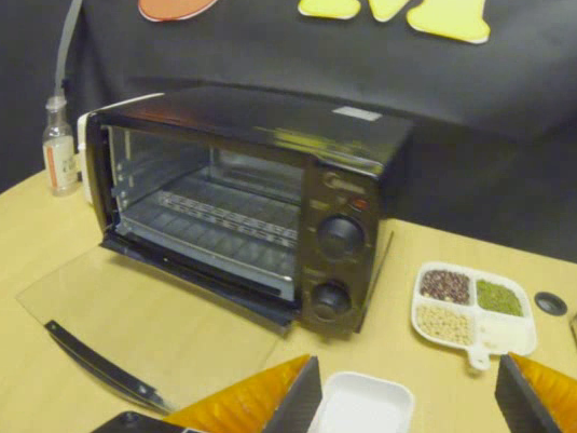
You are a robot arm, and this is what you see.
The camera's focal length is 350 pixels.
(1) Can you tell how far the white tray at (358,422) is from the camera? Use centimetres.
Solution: It's about 23.1 centimetres away.
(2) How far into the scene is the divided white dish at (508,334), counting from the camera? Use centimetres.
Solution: It's 30.5 centimetres away.
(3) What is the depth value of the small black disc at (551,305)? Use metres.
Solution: I'd say 0.347 metres.
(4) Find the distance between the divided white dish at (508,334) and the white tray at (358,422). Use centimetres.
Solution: Estimated: 20.9 centimetres.
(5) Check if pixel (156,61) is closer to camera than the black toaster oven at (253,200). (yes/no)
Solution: no
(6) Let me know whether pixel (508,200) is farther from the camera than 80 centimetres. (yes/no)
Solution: no
